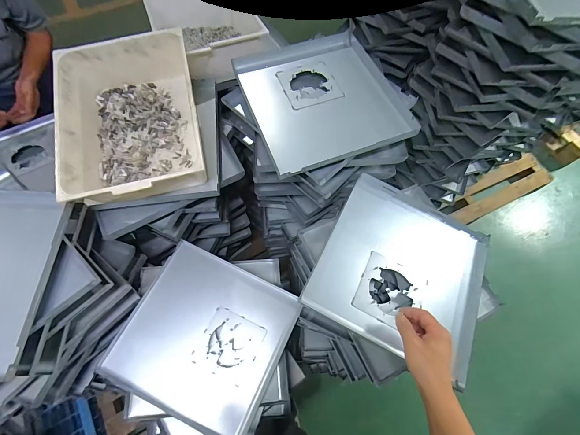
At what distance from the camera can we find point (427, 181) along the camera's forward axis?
1159 mm

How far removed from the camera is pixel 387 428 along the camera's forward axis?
1145 mm

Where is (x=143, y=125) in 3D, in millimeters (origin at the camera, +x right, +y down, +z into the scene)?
(-350, -220, 695)

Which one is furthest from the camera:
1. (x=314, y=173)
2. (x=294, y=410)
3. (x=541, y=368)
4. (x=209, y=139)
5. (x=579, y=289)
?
(x=579, y=289)

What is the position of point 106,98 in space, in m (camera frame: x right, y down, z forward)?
(-0.444, -0.288, 0.705)

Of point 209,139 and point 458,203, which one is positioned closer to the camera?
point 209,139

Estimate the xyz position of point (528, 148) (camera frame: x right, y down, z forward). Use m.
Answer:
(1.108, -0.320, 1.350)

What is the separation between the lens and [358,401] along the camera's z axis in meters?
1.16

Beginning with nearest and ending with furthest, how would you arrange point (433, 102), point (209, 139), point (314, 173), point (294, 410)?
1. point (314, 173)
2. point (209, 139)
3. point (433, 102)
4. point (294, 410)

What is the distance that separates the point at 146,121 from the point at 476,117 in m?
0.94

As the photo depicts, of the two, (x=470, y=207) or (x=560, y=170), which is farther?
(x=560, y=170)

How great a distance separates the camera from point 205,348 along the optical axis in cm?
65.2

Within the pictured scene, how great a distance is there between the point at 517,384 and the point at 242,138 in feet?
5.06

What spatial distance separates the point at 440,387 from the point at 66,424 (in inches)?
46.64

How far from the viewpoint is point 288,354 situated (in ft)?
2.34

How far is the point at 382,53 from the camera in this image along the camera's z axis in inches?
42.96

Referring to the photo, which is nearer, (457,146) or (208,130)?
(208,130)

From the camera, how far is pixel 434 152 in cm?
106.5

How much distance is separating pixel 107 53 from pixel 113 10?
191.0 centimetres

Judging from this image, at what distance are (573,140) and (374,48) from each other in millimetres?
1202

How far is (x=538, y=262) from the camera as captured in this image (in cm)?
136.2

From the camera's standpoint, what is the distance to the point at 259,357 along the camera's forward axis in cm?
65.7

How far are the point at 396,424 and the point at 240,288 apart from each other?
0.94 m
